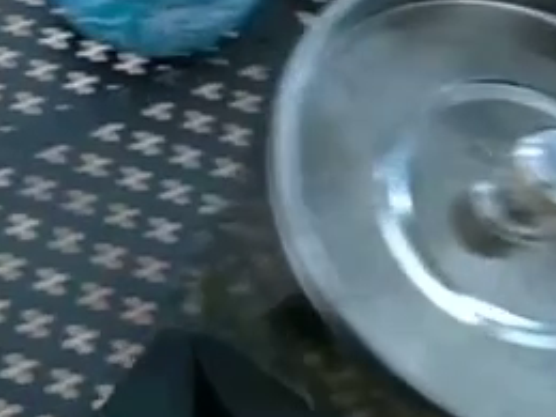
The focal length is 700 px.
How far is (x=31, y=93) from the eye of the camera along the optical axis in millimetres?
179

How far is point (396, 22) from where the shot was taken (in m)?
0.185

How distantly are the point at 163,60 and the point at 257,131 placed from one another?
3.3 centimetres

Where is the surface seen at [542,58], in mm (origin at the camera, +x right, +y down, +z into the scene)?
(67, -39, 202)

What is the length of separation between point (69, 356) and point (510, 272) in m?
0.106

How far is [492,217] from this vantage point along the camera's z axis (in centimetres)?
18.2

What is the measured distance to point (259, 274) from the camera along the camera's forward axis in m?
0.179

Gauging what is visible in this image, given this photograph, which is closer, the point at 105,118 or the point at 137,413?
the point at 137,413

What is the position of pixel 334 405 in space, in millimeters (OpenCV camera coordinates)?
(13, 48, 172)

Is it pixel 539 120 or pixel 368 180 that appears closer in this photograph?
pixel 368 180

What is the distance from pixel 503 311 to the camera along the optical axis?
173 millimetres

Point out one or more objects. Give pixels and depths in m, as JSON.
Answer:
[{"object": "shiny silver holder", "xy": [531, 214], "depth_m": 0.183}]

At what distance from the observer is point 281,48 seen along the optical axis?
21.0cm

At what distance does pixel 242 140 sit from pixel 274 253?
3.4 cm

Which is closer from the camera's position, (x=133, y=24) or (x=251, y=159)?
(x=133, y=24)

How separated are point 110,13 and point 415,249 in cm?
9.3

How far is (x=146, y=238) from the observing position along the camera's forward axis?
0.173 m

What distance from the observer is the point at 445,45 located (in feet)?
0.627
